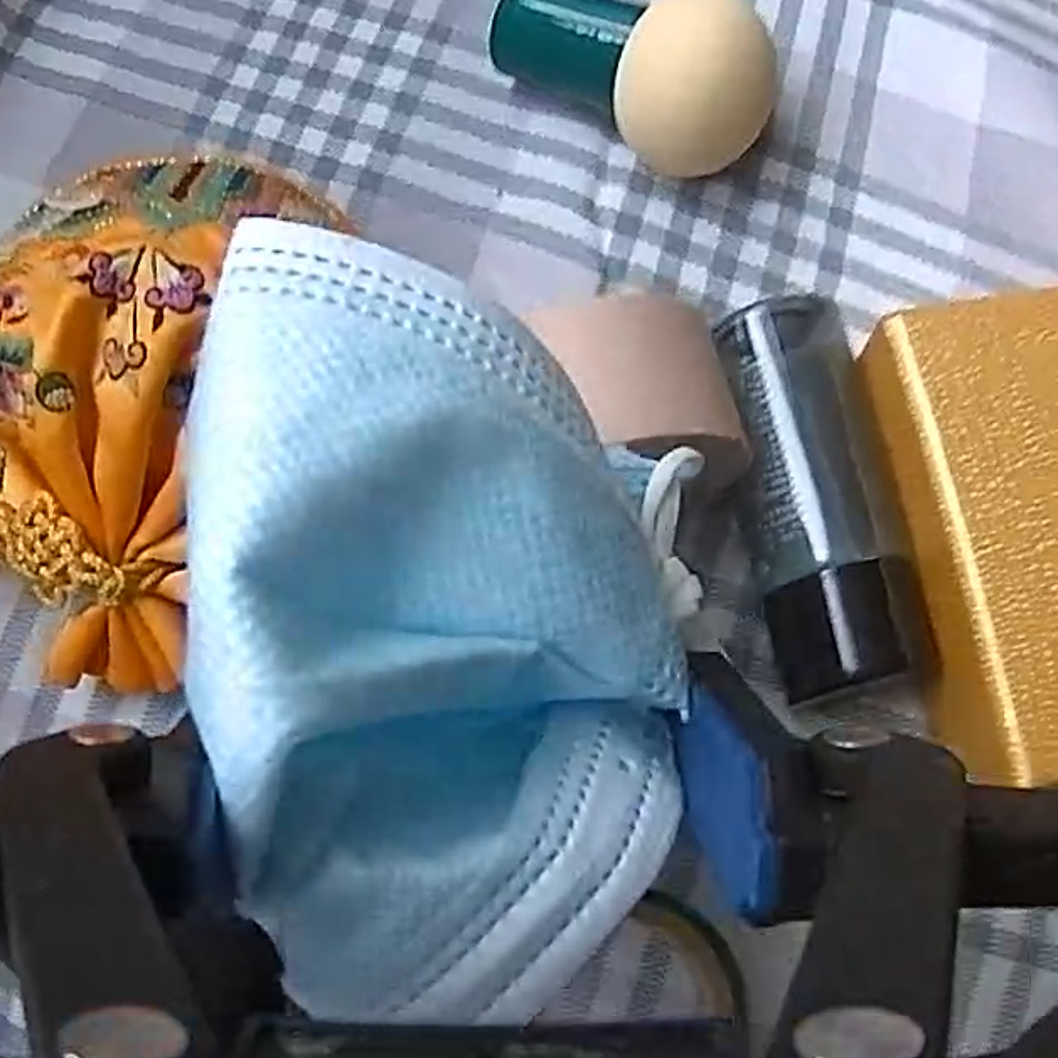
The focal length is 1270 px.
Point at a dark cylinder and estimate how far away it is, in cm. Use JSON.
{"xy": [812, 497], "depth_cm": 20.8}
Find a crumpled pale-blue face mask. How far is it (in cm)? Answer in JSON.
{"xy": [413, 592], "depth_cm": 12.0}
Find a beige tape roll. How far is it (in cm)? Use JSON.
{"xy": [642, 371], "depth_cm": 19.3}
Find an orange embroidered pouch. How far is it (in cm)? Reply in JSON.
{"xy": [98, 413], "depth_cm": 19.7}
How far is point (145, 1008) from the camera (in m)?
0.062
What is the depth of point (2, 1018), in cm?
18.8
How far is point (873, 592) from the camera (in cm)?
20.0
